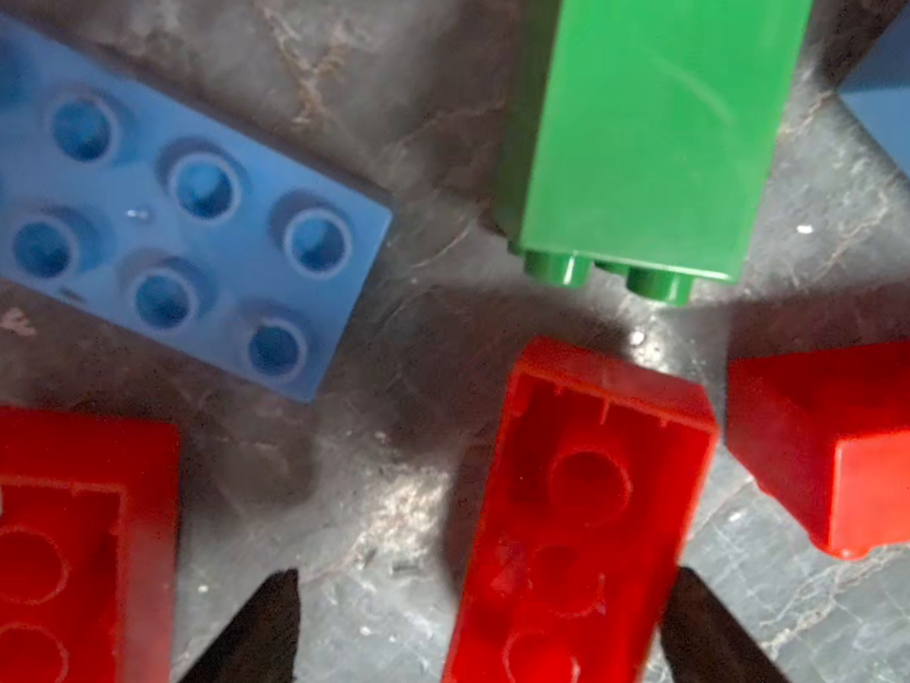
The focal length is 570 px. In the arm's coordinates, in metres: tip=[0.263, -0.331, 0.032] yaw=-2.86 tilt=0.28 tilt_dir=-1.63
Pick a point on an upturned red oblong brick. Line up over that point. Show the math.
Upturned red oblong brick: at (572, 566)
Spot straight below the gripper: (474, 602)
Error right in the image ≈ 0.016 m
Error up in the image ≈ 0.007 m
Image right, in the arm's axes = (cos(yaw), sin(yaw)) = (cos(-2.86), sin(-2.86)) = (-0.961, -0.278)
Image up, in the arm's axes = (-sin(yaw), cos(yaw)) = (0.278, -0.961)
Move = error right × image right + error up × image up = 0.016 × (-0.961, -0.278) + 0.007 × (0.278, -0.961) = (-0.013, -0.011) m
New position = tip + move = (0.263, -0.331) + (-0.013, -0.011) = (0.250, -0.342) m
Length of the move = √((-0.013)² + (-0.011)²) = 0.017 m
Lined up before moving (within 0.02 m)? 0.017 < 0.02, so yes
